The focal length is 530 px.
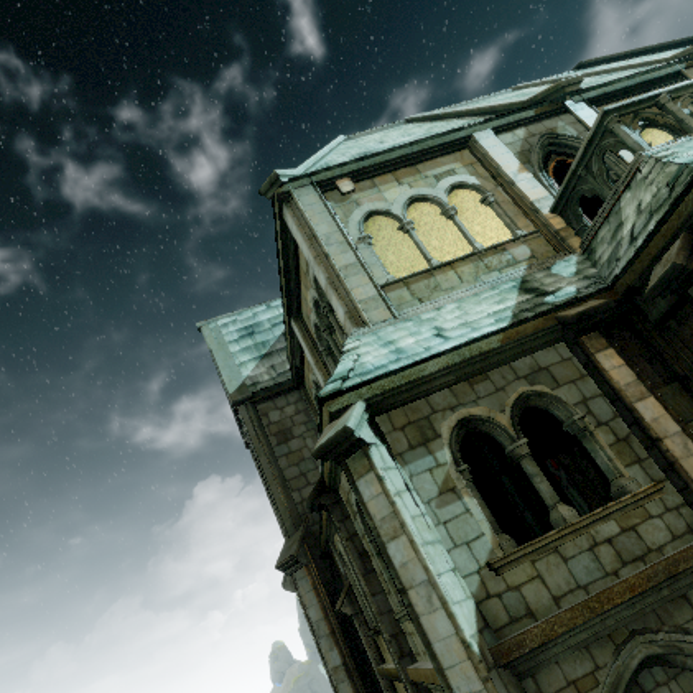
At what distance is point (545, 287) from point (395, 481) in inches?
180

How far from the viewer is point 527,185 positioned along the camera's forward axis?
37.6 ft

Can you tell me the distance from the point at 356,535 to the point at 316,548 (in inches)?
269

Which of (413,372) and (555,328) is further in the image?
(555,328)

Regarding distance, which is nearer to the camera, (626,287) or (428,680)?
(428,680)

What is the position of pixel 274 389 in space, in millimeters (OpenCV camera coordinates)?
(-2606, 1533, 18501)

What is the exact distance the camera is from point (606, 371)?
7.79 metres

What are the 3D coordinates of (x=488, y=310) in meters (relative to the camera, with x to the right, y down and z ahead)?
(2.30, -0.58, 8.88)

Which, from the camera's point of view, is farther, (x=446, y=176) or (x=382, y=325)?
(x=446, y=176)

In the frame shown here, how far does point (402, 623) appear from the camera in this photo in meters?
8.39

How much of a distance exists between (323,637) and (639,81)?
16.5 meters

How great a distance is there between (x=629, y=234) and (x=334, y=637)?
12.3m

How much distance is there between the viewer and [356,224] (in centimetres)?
1091

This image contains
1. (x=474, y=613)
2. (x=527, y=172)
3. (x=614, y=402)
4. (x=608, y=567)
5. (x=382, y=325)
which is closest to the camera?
(x=474, y=613)

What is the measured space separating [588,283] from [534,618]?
5.20 m

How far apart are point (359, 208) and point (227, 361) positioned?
1076cm

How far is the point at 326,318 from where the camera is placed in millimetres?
12956

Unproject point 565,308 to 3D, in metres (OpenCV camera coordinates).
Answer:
(3.28, -0.56, 8.26)

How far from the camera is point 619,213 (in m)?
8.99

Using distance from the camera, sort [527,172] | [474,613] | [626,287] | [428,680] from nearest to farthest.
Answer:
[474,613] < [428,680] < [626,287] < [527,172]

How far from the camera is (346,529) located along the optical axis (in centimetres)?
975

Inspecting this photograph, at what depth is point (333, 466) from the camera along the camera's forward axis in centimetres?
909

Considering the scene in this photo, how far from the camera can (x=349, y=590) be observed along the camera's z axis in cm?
1355
